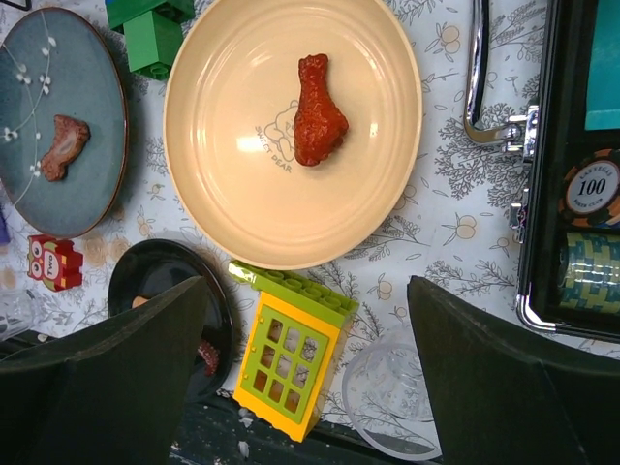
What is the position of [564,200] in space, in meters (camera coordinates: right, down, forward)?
(0.133, -0.019, 0.197)

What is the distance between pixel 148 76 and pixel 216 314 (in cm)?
20.7

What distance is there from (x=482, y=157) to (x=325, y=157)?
9.7 cm

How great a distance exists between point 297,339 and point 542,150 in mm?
186

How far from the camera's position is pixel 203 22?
0.891 ft

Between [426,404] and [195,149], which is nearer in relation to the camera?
[426,404]

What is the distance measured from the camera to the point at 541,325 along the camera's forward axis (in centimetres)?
19.5

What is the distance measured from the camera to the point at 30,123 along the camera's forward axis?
39.8 cm

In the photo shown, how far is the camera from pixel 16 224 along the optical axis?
450 millimetres

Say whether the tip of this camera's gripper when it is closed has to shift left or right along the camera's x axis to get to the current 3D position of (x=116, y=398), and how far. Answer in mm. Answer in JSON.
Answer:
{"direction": "left", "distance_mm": 40}

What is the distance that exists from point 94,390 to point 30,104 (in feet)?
1.445

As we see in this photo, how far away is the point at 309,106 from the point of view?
244mm

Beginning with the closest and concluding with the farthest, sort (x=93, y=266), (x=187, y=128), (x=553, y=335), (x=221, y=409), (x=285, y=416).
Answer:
(x=553, y=335), (x=285, y=416), (x=187, y=128), (x=221, y=409), (x=93, y=266)

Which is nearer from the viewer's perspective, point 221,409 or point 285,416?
point 285,416

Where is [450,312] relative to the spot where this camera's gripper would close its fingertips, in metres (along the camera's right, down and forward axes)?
(0.040, 0.002, -0.045)

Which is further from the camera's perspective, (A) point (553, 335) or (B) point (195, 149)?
(B) point (195, 149)

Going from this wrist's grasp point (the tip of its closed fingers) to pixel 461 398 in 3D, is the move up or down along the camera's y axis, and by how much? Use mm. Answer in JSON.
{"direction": "down", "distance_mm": 22}

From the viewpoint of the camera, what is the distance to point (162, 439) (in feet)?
0.342

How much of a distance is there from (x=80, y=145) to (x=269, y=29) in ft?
0.725

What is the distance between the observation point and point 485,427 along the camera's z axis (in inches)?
3.25

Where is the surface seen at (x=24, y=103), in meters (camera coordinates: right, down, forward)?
(-0.299, -0.140, 0.394)

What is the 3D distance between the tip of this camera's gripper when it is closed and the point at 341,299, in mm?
135

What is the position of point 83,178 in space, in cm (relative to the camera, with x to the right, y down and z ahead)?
(-22.5, -5.8, 37.5)

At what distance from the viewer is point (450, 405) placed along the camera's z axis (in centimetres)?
10.3

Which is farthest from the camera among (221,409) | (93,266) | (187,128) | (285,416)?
(93,266)

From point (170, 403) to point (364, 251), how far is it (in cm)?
18.1

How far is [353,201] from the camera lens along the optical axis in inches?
10.24
